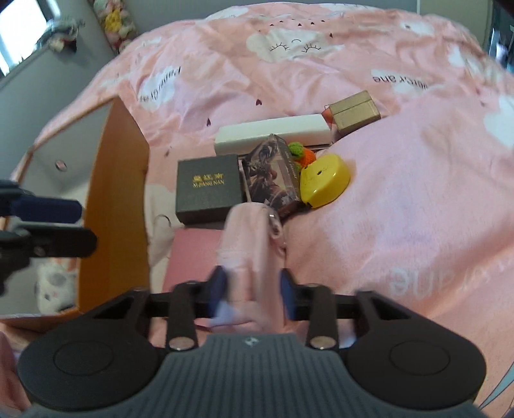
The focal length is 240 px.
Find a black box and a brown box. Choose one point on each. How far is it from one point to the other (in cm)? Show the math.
Black box: pixel (209, 188), depth ≈ 26.3 cm
Brown box: pixel (353, 111), depth ≈ 26.1 cm
Difference across the image ≈ 20.0 cm
Depth difference = 26.3 - 26.1 = 0.2 cm
Distance = √(difference across the image² + depth difference²) = √(20.0² + 0.2²) = 20.0 cm
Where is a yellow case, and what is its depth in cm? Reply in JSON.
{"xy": [324, 179], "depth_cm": 20.8}
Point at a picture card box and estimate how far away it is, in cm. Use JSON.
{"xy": [273, 175], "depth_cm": 24.9}
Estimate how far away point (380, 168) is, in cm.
18.2
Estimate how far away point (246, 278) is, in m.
0.128
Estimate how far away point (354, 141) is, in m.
0.235
